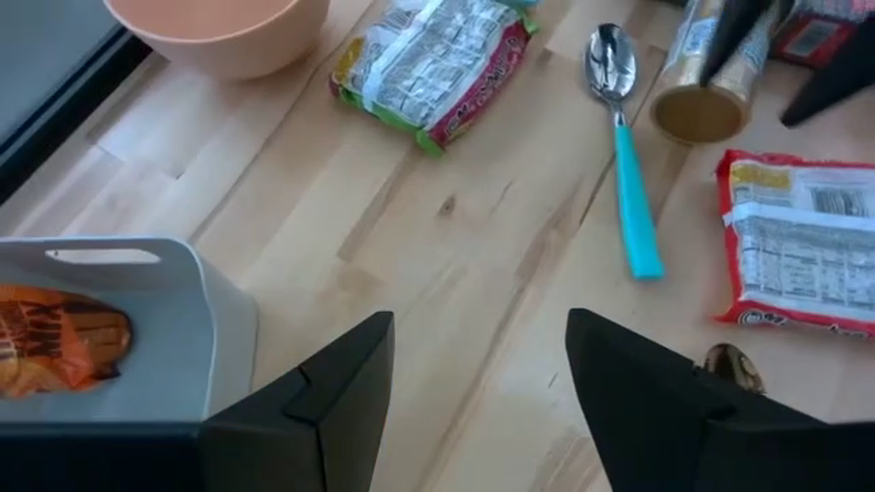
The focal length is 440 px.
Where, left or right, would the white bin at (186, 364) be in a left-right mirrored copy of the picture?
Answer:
right
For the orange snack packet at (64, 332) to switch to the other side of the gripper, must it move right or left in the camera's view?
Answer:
right
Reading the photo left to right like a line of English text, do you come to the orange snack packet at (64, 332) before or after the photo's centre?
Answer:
before
